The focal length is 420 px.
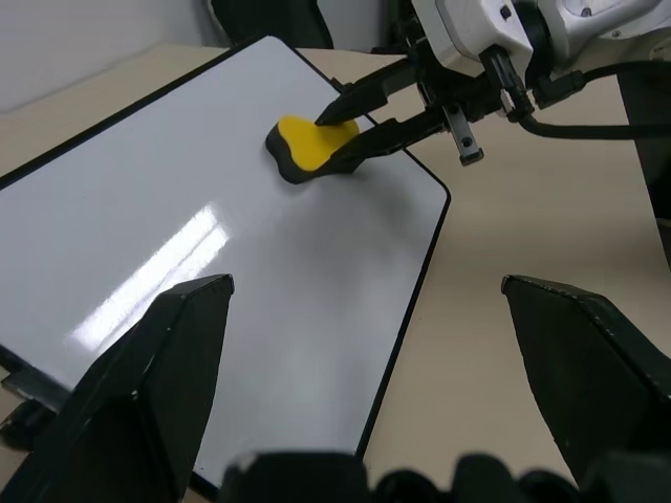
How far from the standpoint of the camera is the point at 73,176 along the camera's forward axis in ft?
0.590

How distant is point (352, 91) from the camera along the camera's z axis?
253mm

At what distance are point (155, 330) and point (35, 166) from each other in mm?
152

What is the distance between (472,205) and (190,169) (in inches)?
9.28

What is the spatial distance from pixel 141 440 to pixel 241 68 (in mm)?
267

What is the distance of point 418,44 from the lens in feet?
0.733

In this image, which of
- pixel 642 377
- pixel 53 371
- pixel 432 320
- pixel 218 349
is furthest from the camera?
pixel 432 320

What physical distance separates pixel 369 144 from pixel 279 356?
0.443 feet

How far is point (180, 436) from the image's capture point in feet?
0.229

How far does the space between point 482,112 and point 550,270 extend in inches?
5.14

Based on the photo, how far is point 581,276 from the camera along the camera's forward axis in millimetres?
286

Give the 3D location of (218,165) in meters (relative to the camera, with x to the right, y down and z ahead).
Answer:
(-0.065, -0.050, 0.228)

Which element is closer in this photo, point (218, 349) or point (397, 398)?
point (218, 349)

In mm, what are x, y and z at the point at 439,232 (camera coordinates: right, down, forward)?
(83, -18, 327)

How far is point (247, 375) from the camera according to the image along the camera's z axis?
0.601 feet

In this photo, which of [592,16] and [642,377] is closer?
[642,377]

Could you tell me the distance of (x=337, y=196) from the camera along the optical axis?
0.881ft

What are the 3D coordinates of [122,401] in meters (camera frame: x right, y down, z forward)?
(-0.030, 0.021, 0.058)

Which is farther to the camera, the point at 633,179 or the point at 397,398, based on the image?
the point at 633,179

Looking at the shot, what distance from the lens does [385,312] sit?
0.807 feet

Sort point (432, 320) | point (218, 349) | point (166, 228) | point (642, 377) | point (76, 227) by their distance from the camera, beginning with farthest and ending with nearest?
point (432, 320) > point (166, 228) > point (76, 227) > point (218, 349) > point (642, 377)

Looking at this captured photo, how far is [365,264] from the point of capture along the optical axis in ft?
0.836

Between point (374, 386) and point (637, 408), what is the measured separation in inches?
6.56
